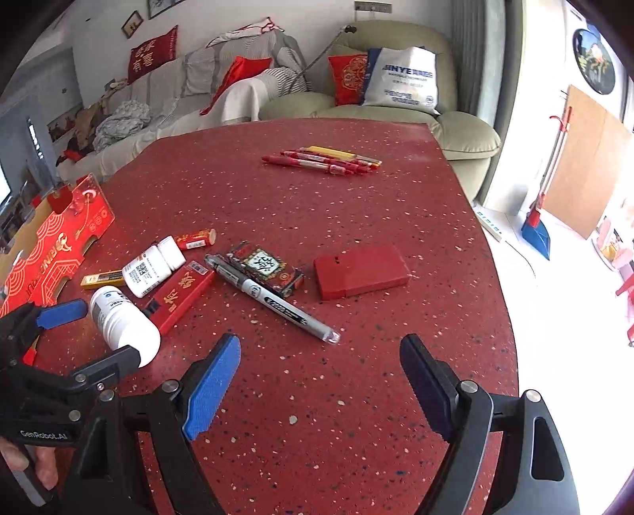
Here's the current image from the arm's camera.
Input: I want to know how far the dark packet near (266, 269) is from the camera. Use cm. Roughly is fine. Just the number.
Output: 18
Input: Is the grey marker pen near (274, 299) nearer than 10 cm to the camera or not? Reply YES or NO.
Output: NO.
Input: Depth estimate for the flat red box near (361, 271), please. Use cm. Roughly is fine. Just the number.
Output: 18
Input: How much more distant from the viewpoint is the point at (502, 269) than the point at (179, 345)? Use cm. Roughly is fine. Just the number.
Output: 72
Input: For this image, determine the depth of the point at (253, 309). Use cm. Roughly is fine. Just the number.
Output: 17
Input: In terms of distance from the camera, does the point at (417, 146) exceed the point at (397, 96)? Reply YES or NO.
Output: NO.
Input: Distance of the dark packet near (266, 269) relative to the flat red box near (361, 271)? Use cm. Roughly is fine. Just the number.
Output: 7
